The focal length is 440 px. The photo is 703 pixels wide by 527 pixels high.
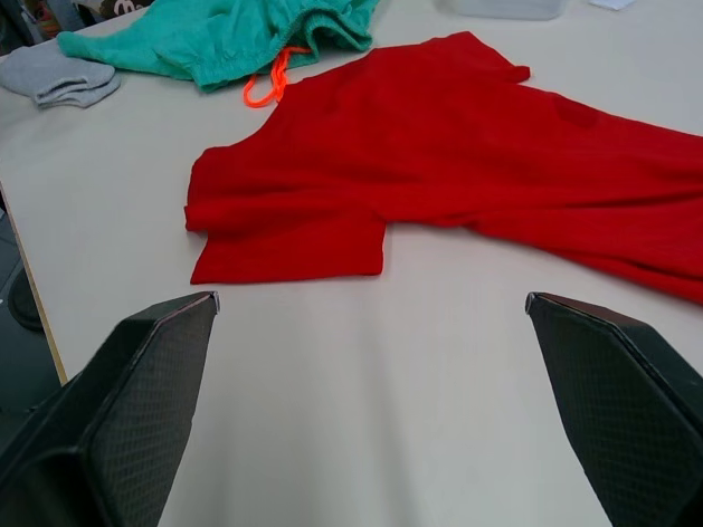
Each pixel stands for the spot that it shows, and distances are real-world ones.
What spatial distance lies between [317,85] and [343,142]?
0.342 ft

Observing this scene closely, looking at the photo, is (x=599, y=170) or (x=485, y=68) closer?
(x=599, y=170)

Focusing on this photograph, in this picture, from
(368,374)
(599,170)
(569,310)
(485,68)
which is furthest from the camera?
(485,68)

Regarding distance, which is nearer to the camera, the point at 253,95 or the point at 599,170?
the point at 599,170

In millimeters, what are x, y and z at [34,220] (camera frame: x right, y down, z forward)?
(-253, -34, 345)

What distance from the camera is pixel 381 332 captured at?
24.1 centimetres

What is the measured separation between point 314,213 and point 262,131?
0.129m

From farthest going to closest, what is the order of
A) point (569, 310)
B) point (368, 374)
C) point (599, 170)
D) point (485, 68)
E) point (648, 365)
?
point (485, 68)
point (599, 170)
point (368, 374)
point (569, 310)
point (648, 365)

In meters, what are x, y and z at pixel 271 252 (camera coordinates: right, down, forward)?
(-0.053, -0.007, 0.290)

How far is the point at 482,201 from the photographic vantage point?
300 millimetres

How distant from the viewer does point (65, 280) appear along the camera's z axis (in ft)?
0.983

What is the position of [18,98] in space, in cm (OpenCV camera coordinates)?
(-37.5, -18.6, 48.7)

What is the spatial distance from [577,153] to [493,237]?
11.3 cm

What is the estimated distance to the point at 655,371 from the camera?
0.063m

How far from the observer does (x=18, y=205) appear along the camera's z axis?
0.358 meters

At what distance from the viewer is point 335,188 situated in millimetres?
326

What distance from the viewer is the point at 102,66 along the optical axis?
0.482m

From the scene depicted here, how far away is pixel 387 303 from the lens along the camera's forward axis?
254 mm

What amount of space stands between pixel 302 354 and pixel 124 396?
0.180m

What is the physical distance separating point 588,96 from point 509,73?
0.077 meters

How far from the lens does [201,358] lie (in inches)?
3.76

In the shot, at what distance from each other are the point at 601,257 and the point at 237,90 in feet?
1.226
